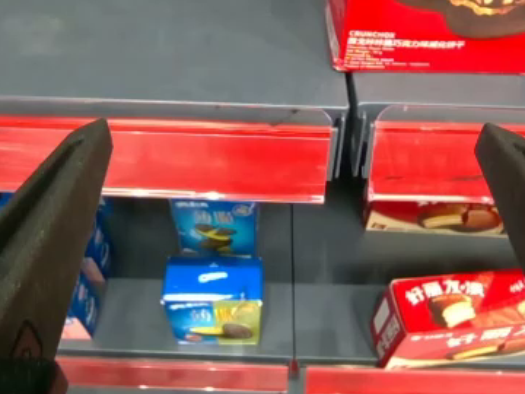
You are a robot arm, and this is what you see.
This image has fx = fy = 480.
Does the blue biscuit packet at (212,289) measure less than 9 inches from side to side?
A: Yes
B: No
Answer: A
